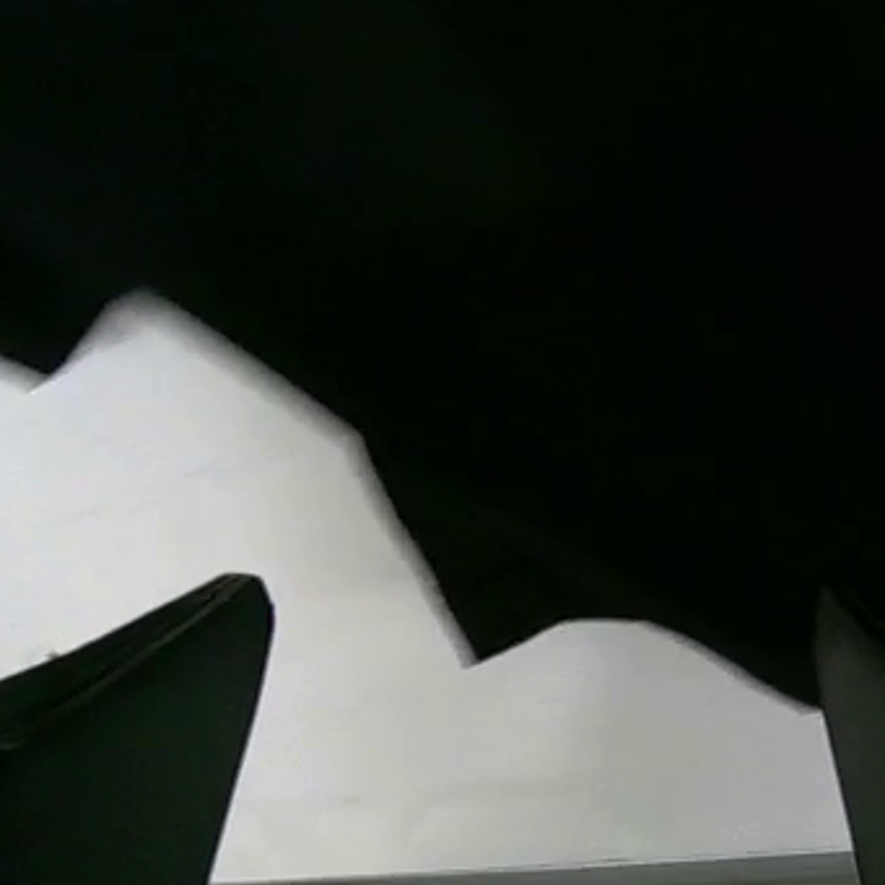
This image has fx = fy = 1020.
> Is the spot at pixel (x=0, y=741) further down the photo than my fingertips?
yes
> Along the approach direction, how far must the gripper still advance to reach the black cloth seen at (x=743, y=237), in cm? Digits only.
5.1
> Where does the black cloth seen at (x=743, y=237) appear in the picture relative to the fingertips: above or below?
above
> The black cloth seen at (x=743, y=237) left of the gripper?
no
